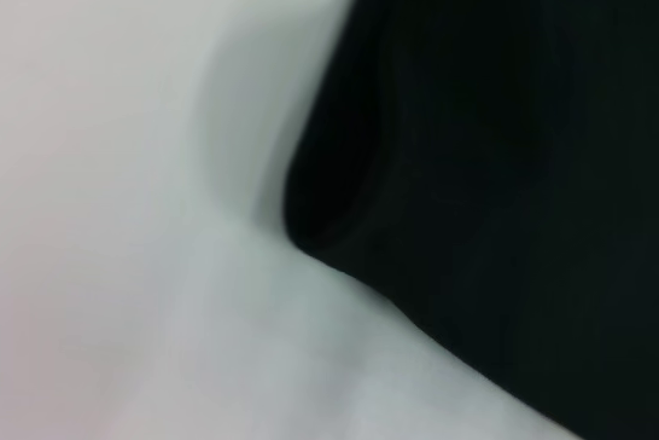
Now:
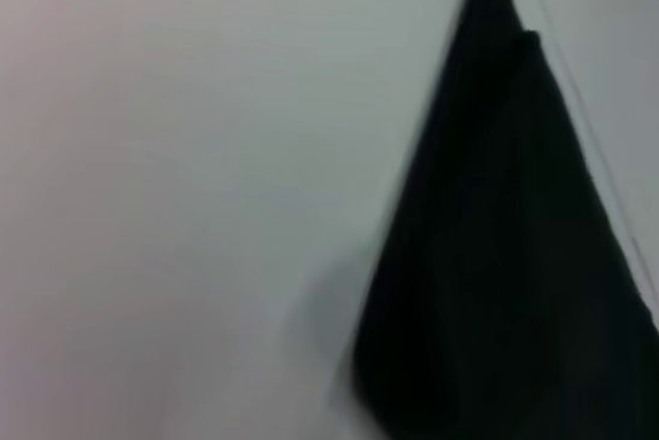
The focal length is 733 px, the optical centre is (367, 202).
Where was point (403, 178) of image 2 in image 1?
out of view
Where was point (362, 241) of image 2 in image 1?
[305, 56]
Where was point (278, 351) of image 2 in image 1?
[180, 191]
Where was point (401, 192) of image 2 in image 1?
out of view
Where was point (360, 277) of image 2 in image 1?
[303, 99]
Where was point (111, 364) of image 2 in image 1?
out of view
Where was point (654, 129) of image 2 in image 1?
out of view
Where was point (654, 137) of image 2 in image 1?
out of view
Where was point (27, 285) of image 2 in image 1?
out of view
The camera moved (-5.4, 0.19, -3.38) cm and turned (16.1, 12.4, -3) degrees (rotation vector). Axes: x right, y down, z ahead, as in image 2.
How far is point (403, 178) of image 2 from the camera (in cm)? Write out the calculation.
In image 1: out of view, so can't triangulate
Depth by eye ≈ 24.1 cm
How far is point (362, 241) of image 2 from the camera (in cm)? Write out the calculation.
In image 1: (305, 56)
Lens distortion: small
Without the rotation = (305, 56) rotated by (-16.1, -12.4, 3) degrees = (144, 256)
Parallax in x = 144 − 362 = -218 px
Pixels from centre = 144 − 367 = -223 px
Depth = (focal length × move right − pixels from centre × move ahead) / parallax = (733 × (-5.4) − (-223) × (-3.38)) / (-218) = (-3958.2 − 753.74) / (-218) = -4711.94 / (-218) = 21.6 cm
